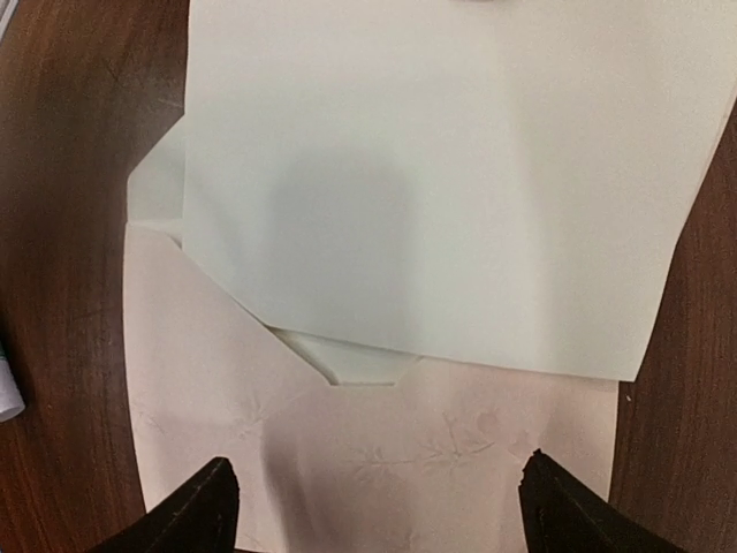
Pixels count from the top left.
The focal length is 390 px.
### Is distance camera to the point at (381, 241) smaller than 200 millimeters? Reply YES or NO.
YES

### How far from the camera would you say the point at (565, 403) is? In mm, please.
108 millimeters

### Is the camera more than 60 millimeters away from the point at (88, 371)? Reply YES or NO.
YES

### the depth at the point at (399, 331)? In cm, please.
11.1 centimeters

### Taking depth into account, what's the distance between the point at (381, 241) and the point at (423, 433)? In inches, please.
2.3 inches

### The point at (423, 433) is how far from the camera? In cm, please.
10.9 centimeters

